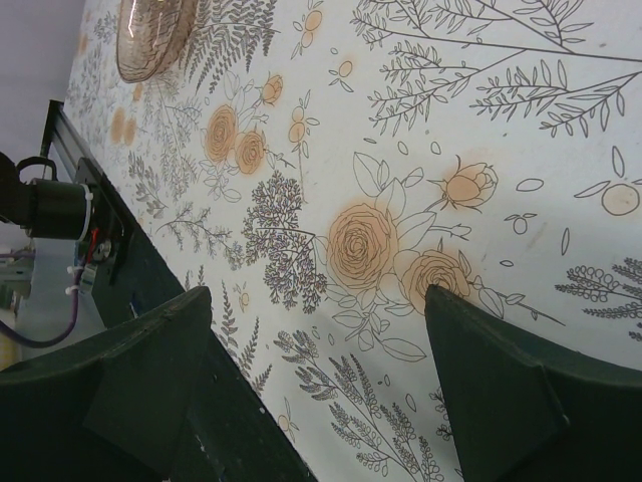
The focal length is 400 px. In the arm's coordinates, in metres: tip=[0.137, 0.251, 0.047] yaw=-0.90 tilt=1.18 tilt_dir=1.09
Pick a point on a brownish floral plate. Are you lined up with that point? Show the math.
Brownish floral plate: at (154, 27)
Where the gripper would land if lowered straight down: (373, 296)
Gap right in the picture ≈ -0.239 m
Gap up in the picture ≈ 0.249 m
Picture right, in the arm's axes = (cos(yaw), sin(yaw)) = (cos(-0.90), sin(-0.90)) = (0.622, -0.783)
Picture up, in the arm's axes = (-sin(yaw), cos(yaw)) = (0.783, 0.622)
Move = gap right × picture right + gap up × picture up = -0.239 × (0.622, -0.783) + 0.249 × (0.783, 0.622) = (0.046, 0.342) m
Goal = tip + move = (0.137, 0.251) + (0.046, 0.342) = (0.183, 0.593) m
Length of the move = √(0.046² + 0.342²) = 0.345 m
Lined up (within 0.02 m)? 0.345 ≥ 0.02, so no
